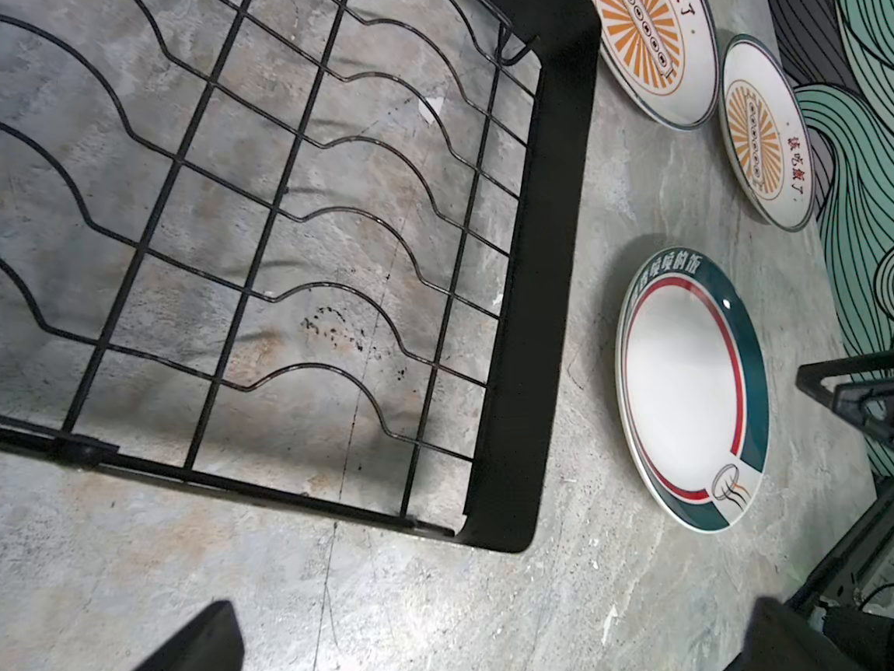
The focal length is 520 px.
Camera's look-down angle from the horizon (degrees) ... 56
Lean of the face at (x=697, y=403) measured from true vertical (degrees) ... 88
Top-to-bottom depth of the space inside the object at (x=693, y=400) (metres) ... 0.018
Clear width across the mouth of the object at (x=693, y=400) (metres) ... 0.185
